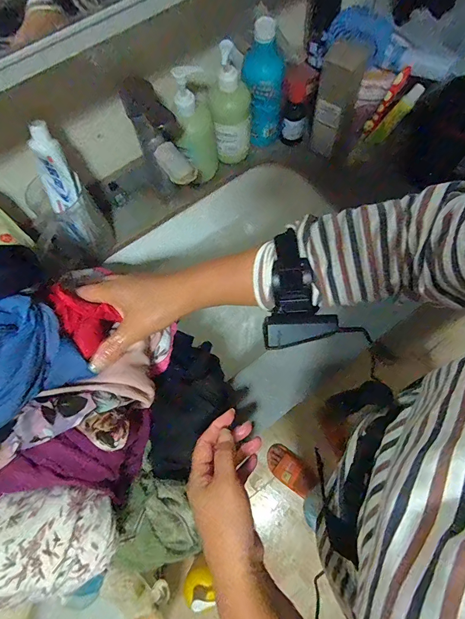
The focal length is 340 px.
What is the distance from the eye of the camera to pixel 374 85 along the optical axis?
524mm

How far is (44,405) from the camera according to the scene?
1.011 feet

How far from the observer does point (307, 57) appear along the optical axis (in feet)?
2.001

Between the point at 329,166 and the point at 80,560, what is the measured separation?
2.195ft

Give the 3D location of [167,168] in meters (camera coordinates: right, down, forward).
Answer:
(-0.091, -0.199, 0.485)

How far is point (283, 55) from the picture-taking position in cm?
53.8

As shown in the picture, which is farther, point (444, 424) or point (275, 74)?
point (275, 74)

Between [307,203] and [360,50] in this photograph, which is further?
[307,203]

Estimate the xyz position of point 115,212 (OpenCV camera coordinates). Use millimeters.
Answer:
(-206, -171, 606)

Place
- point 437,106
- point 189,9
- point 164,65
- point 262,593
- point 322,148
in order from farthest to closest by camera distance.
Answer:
1. point 322,148
2. point 437,106
3. point 164,65
4. point 189,9
5. point 262,593

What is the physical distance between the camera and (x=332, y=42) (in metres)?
0.543

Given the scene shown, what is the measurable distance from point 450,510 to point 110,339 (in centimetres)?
29.6

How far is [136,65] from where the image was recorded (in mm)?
446

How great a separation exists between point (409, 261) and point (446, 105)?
387mm

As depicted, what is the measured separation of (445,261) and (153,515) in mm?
386

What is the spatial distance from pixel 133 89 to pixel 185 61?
7.9 centimetres

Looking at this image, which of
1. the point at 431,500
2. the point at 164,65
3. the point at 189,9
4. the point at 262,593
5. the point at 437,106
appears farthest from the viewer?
the point at 437,106

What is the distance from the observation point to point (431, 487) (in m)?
0.183

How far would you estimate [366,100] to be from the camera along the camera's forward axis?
534 millimetres

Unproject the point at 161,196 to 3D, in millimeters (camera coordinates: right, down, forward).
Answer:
(-127, -202, 618)

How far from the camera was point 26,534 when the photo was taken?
0.291 m

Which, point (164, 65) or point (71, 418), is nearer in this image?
point (71, 418)

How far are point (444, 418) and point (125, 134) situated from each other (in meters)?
0.554
